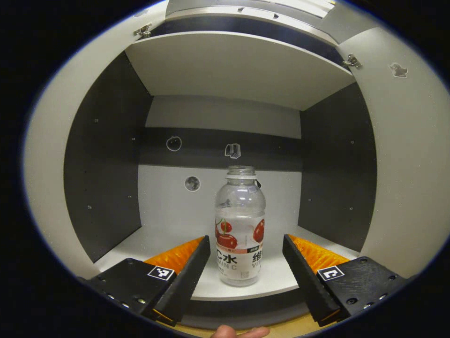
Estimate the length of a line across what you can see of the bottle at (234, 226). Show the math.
Physical size ≈ 5.6 cm
Edge pixels: (214, 226), (265, 226)
Size in the image = 265 - 214 = 51 px
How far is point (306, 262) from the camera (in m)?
0.087
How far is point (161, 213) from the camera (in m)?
0.346
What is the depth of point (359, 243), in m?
0.201
